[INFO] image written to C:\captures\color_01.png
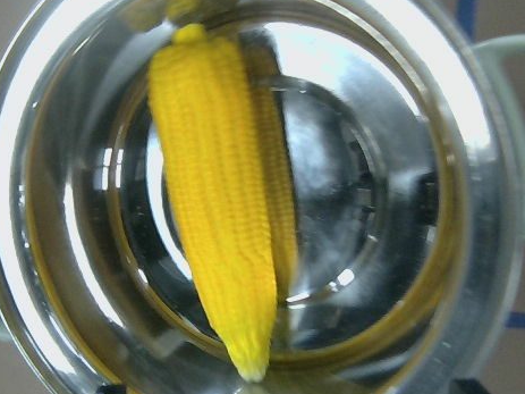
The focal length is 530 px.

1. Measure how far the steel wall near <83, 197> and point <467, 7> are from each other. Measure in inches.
About 9.5 inches, straight-line.
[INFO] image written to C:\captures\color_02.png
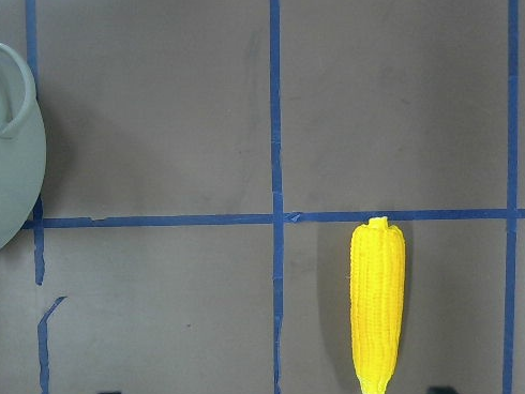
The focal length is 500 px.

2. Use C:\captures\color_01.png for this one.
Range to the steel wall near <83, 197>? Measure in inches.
About 11.7 inches from the camera.
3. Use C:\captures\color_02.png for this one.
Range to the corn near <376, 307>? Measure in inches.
18.4 inches, roughly.
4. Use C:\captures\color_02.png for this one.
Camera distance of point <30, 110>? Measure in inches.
Around 14.6 inches.
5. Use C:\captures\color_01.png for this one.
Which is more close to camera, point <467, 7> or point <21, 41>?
Pretty sure it's point <21, 41>.
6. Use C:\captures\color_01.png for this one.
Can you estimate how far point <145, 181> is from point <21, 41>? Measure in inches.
Close to 4.7 inches.
